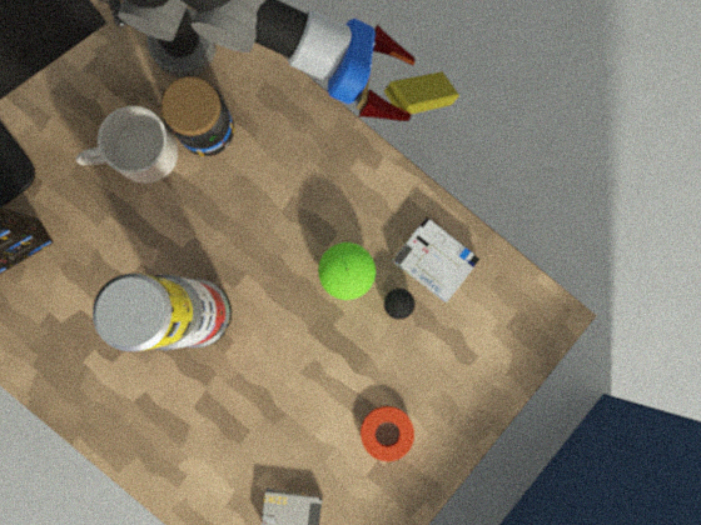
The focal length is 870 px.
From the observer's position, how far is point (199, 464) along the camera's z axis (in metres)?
1.101

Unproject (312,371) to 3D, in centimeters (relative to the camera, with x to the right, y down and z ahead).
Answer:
(-4.8, 13.9, 111.0)

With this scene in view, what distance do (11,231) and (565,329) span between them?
2.224 feet

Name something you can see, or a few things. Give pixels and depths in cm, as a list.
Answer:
- jar (197, 115): 98.9 cm
- box (436, 260): 109.6 cm

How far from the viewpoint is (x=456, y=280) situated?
1.095m

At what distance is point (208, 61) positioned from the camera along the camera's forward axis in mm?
1114

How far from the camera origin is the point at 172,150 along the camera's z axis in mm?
1084

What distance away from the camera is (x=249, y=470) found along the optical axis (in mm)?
1101

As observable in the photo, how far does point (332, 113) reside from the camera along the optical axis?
1.131 m

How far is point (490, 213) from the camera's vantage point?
5.779 feet

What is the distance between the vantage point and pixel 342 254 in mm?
1059

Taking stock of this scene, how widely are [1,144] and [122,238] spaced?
0.191 m

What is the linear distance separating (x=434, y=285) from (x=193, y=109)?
1.195 ft

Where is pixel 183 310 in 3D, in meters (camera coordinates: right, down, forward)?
(-0.152, 0.044, 0.799)
